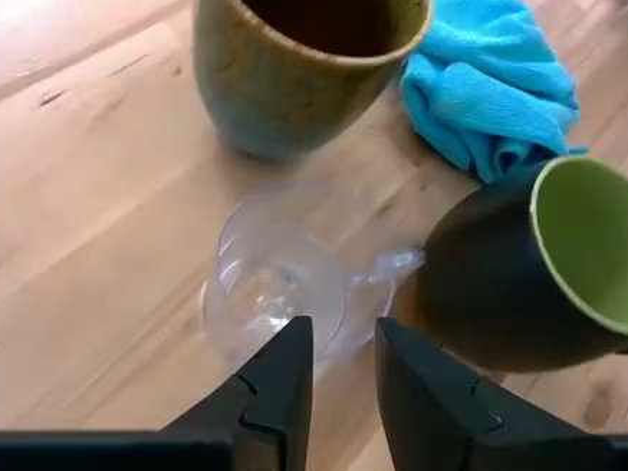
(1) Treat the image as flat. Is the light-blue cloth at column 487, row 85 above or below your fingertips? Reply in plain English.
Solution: In the image, the light-blue cloth at column 487, row 85 is above the fingertips.
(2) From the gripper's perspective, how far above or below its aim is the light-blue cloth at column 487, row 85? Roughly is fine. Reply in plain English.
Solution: In the gripper's frame, the light-blue cloth sits relative to its pointing line, up or down, at 59 millimetres up.
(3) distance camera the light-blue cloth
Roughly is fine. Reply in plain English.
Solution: The depth of the light-blue cloth is 304 millimetres.
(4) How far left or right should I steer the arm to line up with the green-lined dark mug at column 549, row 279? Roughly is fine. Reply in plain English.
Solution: The left/right displacement of the green-lined dark mug at column 549, row 279 relative to the tool tip is 89 millimetres to the right.
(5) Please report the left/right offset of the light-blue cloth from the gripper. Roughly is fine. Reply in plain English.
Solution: Measured sideways from the fingers, the position of the light-blue cloth is 107 millimetres to the right.
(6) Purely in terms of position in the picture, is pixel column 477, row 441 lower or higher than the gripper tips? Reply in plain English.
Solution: In the picture, pixel column 477, row 441 appears lower than the gripper tips.
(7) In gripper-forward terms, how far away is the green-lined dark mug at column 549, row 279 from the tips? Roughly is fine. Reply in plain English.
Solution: The along-axis distance from the fingertips to the green-lined dark mug at column 549, row 279 works out to 80 millimetres.
